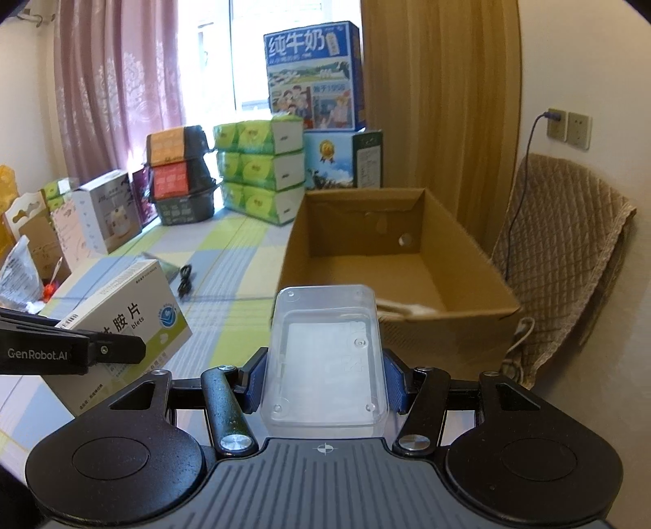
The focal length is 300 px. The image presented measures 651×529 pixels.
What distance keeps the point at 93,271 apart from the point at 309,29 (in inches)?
30.33

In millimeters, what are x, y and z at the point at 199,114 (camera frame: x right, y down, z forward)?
(-700, -936, 1431)

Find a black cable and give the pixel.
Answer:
(185, 281)

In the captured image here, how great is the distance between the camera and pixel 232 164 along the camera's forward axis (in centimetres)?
72.4

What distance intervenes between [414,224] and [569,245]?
0.404 metres

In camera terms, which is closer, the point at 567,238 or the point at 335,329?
the point at 335,329

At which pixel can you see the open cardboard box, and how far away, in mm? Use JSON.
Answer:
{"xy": [407, 261], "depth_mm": 545}

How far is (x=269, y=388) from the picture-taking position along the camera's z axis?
117mm

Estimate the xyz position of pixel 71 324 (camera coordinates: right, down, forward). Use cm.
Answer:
(-15.6, 2.6, 13.9)

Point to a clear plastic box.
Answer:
(326, 362)

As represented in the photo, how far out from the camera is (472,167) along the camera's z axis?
810 mm

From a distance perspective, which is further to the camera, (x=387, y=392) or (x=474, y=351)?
(x=474, y=351)

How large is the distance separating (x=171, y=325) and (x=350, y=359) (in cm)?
15.8

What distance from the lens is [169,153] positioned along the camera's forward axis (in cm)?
65.3

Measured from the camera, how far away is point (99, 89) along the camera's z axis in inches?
46.63

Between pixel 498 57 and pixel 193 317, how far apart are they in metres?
1.032

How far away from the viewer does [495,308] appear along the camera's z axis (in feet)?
0.878

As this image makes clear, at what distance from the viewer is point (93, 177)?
5.036 feet

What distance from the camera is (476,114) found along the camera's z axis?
0.717m

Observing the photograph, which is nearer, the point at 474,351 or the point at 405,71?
the point at 474,351
